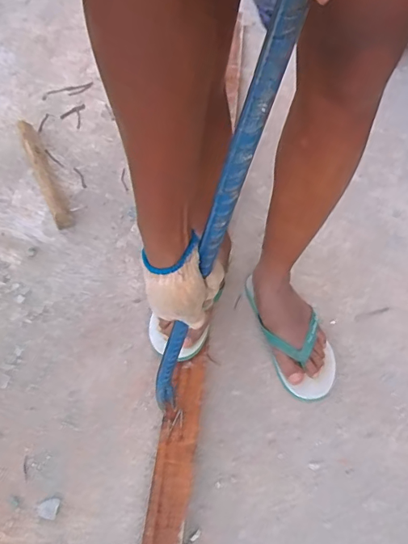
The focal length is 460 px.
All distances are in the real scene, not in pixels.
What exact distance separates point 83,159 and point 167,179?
27.55 inches

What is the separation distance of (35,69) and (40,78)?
0.05m

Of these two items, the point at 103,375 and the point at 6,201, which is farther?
the point at 6,201

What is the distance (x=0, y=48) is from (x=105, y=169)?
62.7 cm

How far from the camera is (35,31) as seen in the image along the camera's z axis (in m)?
1.41

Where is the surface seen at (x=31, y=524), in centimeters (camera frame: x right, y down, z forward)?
(-24.9, 36.3, 65.3)

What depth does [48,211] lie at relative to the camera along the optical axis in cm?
97.4

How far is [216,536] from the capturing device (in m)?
0.66

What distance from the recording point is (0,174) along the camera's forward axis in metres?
1.03

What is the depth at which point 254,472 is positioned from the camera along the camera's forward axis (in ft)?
2.32

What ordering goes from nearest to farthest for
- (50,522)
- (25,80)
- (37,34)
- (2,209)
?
(50,522), (2,209), (25,80), (37,34)

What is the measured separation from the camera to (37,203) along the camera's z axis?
0.99 m

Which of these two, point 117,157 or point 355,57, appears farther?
point 117,157

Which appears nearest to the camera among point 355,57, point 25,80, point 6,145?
point 355,57

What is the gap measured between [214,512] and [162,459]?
0.11 m

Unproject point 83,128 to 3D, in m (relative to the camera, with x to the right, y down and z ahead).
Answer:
(-0.305, -0.364, 1.168)

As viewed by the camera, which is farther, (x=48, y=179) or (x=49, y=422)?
(x=48, y=179)

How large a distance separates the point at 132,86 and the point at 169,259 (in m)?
0.17

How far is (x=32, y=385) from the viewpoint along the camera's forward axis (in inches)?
30.12

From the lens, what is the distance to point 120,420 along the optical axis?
0.75 meters

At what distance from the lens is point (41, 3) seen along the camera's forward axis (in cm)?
149.9

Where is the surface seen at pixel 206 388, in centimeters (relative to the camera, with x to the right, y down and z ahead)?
(0.4, 19.5, 76.3)

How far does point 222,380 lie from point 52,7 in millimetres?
1359
